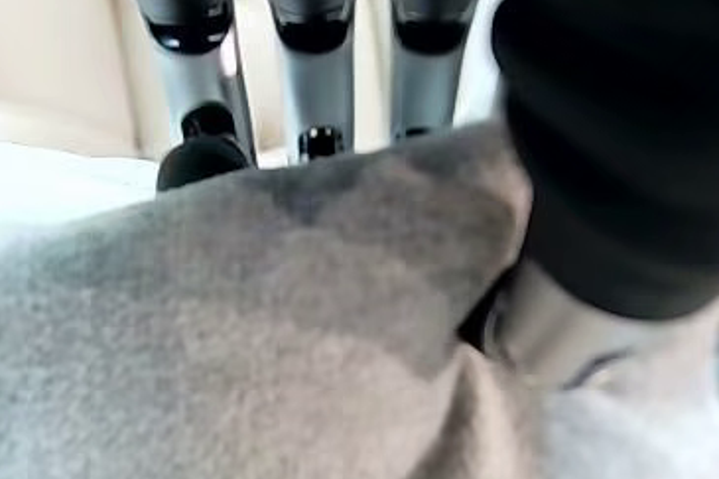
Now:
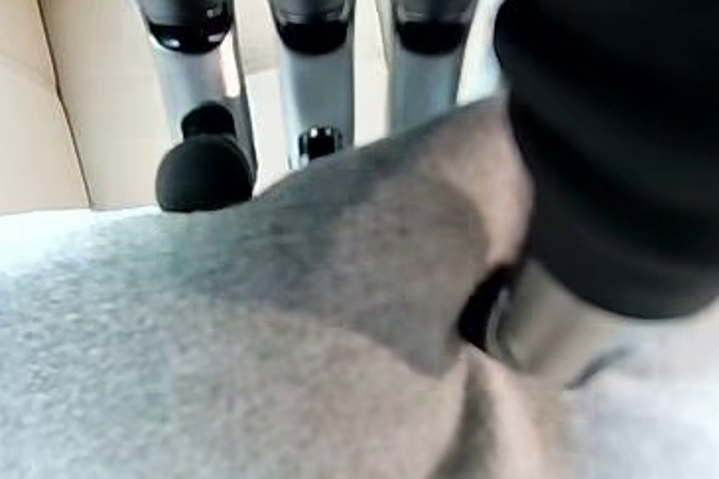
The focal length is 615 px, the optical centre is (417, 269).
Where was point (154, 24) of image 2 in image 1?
on the gripper
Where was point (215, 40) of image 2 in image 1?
on the gripper
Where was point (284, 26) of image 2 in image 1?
on the gripper
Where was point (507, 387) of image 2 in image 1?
moved
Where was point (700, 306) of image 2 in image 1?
on the gripper
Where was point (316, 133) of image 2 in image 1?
on the gripper
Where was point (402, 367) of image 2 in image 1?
moved
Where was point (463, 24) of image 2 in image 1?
on the gripper
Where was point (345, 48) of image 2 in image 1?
on the gripper
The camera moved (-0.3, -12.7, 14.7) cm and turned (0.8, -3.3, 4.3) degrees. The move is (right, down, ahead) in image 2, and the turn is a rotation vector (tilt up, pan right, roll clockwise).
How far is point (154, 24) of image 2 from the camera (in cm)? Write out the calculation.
Match in image 1: it moves with the camera, so can't triangulate
Depth by eye ≈ 11.8 cm
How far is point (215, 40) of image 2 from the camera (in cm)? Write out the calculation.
Match in image 1: it moves with the camera, so can't triangulate
Depth by eye ≈ 12.6 cm
